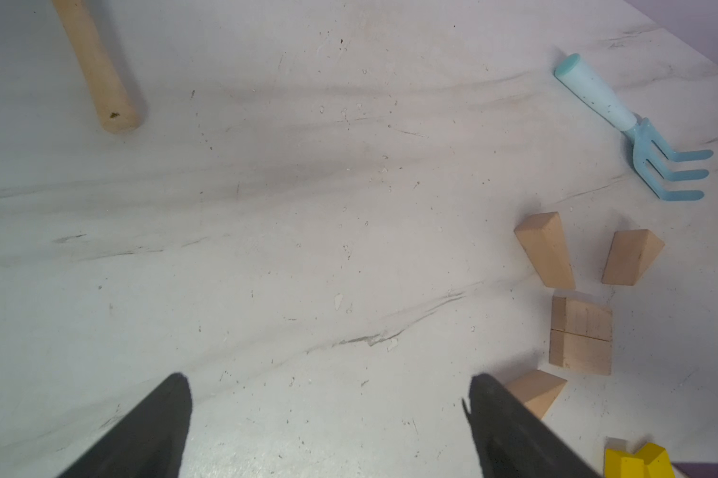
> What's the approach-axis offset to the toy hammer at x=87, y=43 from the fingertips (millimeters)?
157 mm.
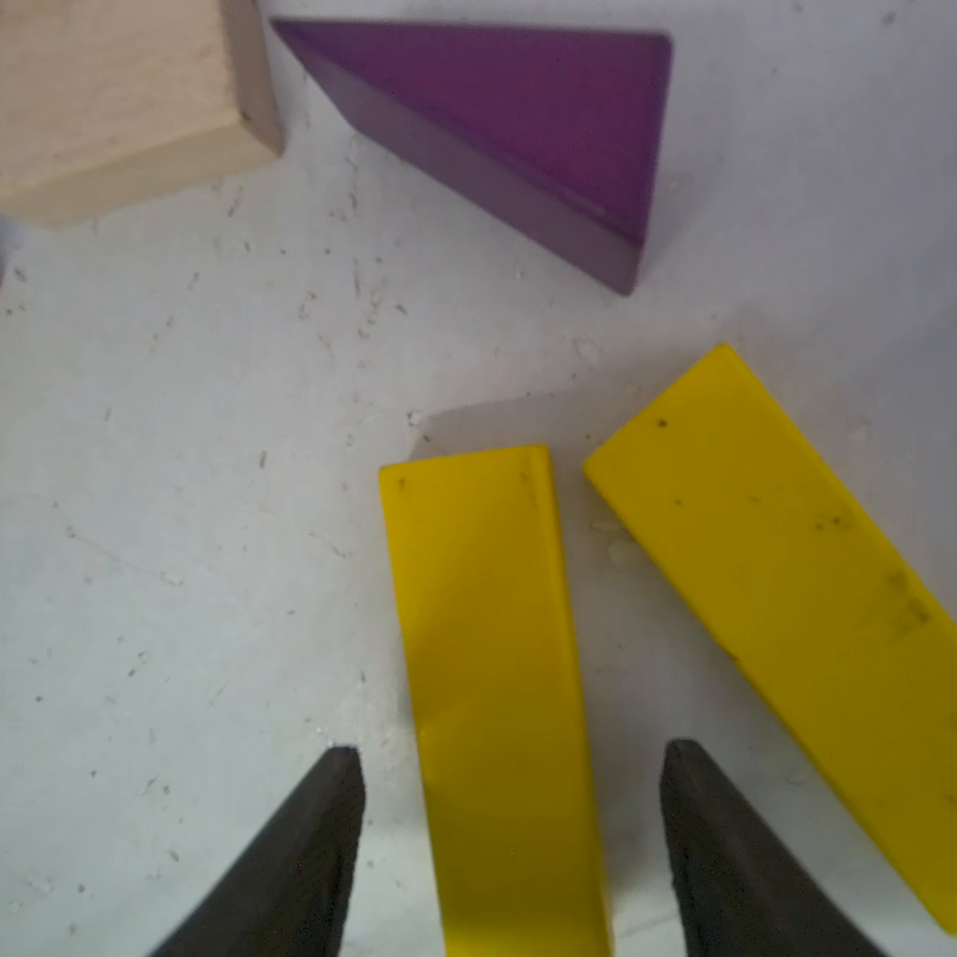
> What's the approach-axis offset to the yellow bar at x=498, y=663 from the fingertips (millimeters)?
8 mm.
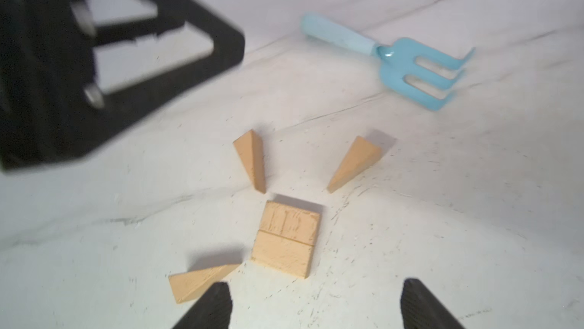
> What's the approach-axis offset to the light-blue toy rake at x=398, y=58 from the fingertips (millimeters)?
265 mm.
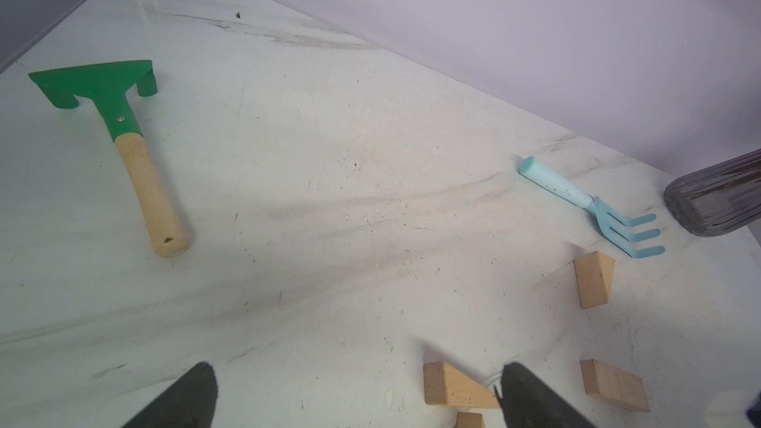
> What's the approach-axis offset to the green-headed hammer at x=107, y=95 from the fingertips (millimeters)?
166 mm.
